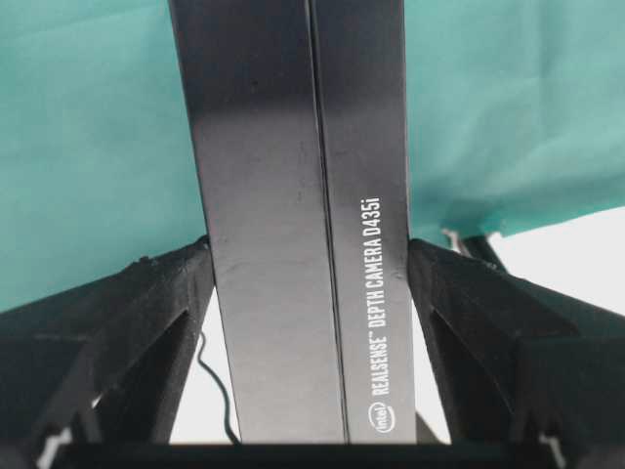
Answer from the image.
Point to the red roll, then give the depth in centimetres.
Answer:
no red roll in view
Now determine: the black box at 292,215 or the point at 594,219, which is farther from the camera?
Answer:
the point at 594,219
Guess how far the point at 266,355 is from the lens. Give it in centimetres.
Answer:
17.0 centimeters
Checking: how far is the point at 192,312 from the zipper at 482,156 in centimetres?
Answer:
zipper not visible
